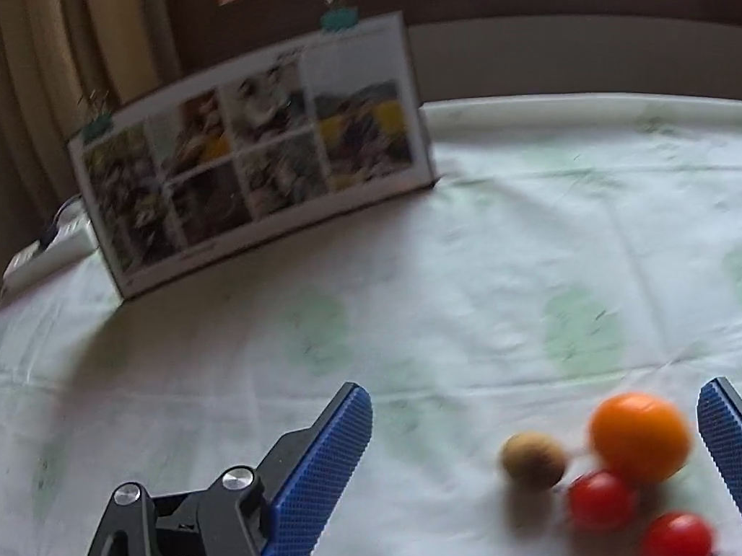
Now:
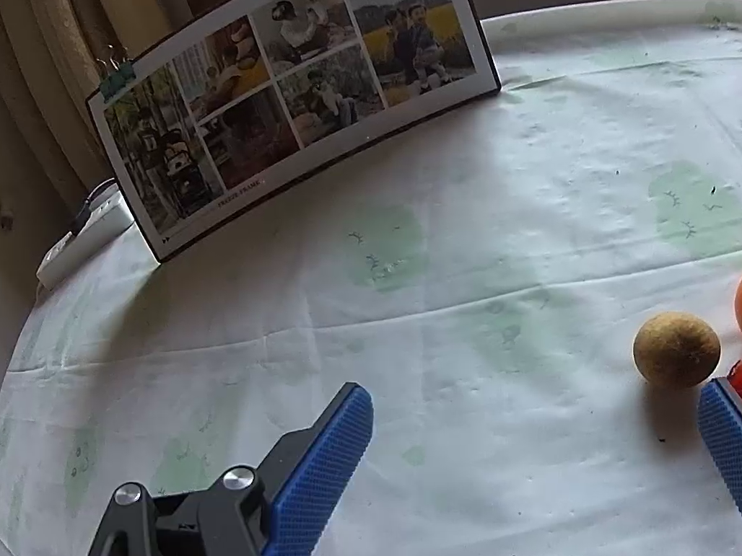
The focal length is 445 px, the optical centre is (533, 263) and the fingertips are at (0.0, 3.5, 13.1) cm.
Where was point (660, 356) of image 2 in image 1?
[517, 466]
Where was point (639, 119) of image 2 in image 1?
[552, 233]
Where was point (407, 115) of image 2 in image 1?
[350, 200]
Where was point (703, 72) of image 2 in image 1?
[624, 183]
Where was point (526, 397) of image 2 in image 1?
[418, 481]
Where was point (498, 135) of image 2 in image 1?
[424, 237]
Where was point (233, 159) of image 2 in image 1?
[194, 220]
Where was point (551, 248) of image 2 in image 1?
[451, 356]
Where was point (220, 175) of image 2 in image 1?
[182, 233]
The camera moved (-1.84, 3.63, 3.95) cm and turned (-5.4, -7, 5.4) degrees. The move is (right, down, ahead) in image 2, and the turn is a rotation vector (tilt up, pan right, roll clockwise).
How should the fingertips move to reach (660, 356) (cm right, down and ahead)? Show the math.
Same point in image 1: (517, 466)
Lens distortion: too large to triangulate
Depth ≈ 13.0 cm
Right of the camera ≈ 3.9 cm
Down from the camera ≈ 2.8 cm
From the fingertips = (right, down, depth) − fingertips = (3.9, 2.8, 13.0) − (0.0, 3.5, 13.1) = (3.9, -0.7, -0.1) cm
Between the fingers? maybe
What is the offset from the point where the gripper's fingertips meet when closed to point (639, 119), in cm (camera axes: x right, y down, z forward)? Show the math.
Same point in image 1: (552, 233)
Lens distortion: too large to triangulate
Depth ≈ 25.3 cm
Right of the camera ≈ 6.4 cm
Down from the camera ≈ -8.7 cm
From the fingertips = (right, down, depth) − fingertips = (6.4, -8.7, 25.3) − (0.0, 3.5, 13.1) = (6.4, -12.2, 12.2) cm
Between the fingers? no
